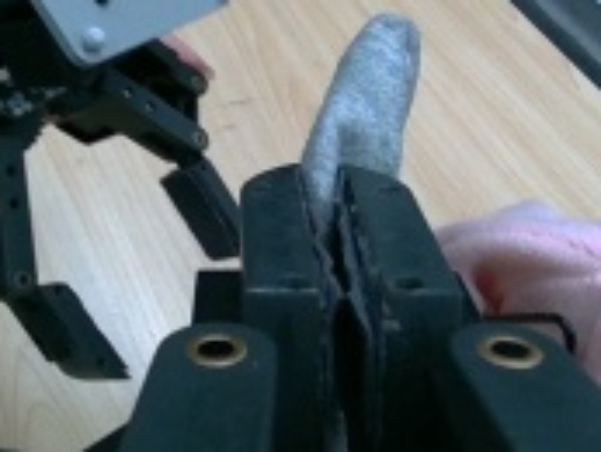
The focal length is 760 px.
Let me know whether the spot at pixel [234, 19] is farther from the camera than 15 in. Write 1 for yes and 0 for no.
1
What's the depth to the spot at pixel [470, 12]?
634 mm
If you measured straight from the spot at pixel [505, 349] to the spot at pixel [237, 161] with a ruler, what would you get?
421 mm
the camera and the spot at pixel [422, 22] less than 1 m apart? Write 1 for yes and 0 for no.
1
